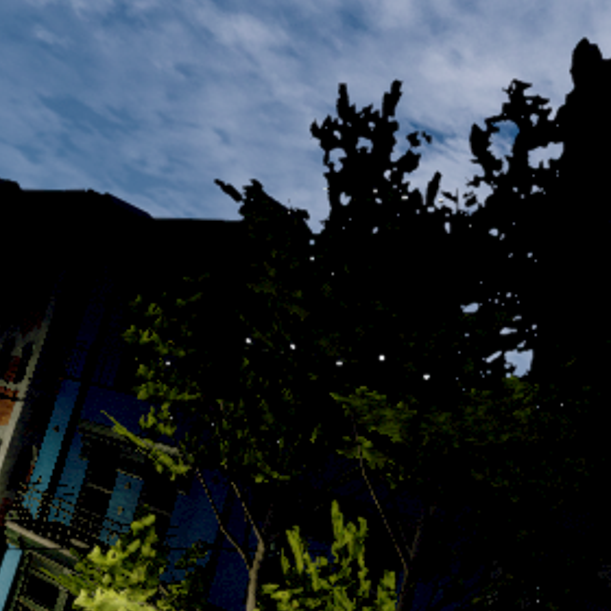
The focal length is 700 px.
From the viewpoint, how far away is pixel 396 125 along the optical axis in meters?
7.85

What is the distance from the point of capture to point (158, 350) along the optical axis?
6.27 meters

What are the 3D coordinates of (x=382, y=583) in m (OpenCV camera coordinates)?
(0.73, 2.49, 6.37)

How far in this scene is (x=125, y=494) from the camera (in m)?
14.8

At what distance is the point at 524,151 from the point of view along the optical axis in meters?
6.96

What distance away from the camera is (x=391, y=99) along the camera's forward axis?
786 centimetres

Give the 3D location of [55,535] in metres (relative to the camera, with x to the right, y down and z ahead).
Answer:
(-4.83, 4.46, 14.28)

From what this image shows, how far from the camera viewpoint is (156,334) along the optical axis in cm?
618

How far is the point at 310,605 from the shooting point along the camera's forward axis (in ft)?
21.0

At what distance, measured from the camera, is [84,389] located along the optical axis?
1630 cm

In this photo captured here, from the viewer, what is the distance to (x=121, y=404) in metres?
15.6
